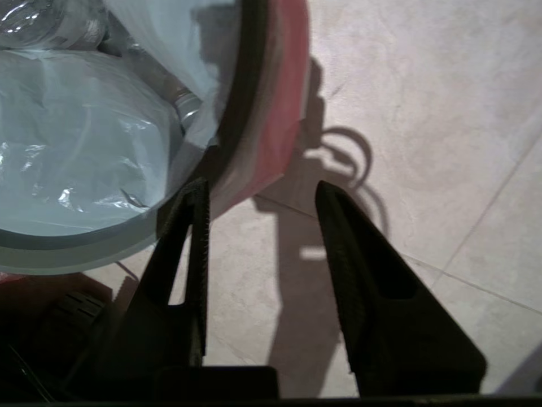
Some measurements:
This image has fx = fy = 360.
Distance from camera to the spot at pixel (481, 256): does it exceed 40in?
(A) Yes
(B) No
B
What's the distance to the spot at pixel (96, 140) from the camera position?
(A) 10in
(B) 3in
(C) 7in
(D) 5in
C
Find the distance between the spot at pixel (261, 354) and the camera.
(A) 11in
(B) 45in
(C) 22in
C
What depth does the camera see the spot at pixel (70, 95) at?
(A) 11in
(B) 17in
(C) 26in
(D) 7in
D
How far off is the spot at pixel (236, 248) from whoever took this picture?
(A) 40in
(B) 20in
B
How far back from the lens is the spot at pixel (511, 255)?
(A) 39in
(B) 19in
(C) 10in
B
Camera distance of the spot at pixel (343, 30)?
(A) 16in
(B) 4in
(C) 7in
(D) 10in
A
